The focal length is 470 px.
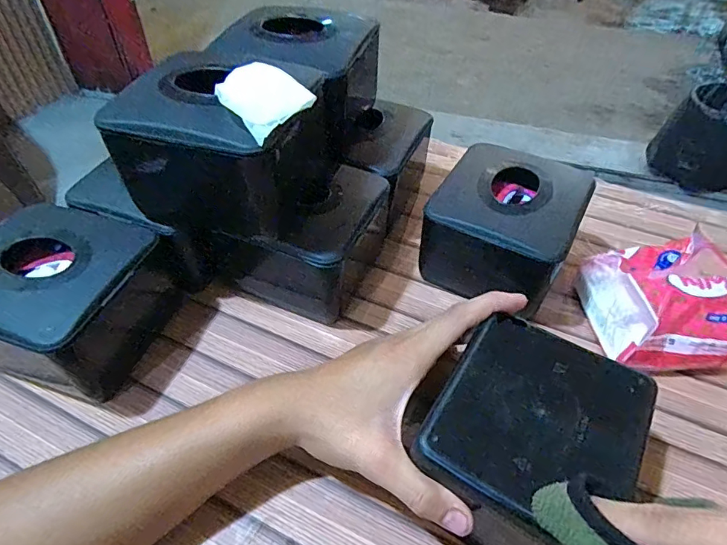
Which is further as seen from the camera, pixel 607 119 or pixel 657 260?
pixel 607 119

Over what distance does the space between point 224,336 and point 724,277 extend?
389mm

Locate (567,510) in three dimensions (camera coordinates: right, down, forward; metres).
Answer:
(0.093, 0.109, 0.214)

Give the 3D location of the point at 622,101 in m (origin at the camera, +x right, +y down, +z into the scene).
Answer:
(1.298, -0.860, 2.364)

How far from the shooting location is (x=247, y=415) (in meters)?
0.275

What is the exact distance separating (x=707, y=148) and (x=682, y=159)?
0.260 ft

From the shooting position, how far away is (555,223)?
0.369m

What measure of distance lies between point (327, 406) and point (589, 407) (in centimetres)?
15.3

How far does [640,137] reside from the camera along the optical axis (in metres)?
2.085

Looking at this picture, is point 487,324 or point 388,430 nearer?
point 388,430

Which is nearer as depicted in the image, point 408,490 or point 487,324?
point 408,490

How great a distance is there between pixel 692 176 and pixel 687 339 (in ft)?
5.657

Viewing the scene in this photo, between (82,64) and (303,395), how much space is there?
13.63 inches

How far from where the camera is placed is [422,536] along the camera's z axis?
290 mm

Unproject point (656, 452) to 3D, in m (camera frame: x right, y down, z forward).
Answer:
(0.207, 0.128, 0.334)

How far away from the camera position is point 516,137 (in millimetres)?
2085

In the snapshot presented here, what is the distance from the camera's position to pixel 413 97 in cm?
223.1

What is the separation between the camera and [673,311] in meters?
0.344

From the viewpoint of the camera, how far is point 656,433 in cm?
34.5

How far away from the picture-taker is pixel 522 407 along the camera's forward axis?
0.898 ft

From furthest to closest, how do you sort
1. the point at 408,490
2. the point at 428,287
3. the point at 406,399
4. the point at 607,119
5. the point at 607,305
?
the point at 607,119, the point at 428,287, the point at 607,305, the point at 406,399, the point at 408,490

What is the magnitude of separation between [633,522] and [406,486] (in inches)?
4.19

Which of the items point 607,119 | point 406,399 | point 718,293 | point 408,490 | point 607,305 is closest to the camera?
point 408,490
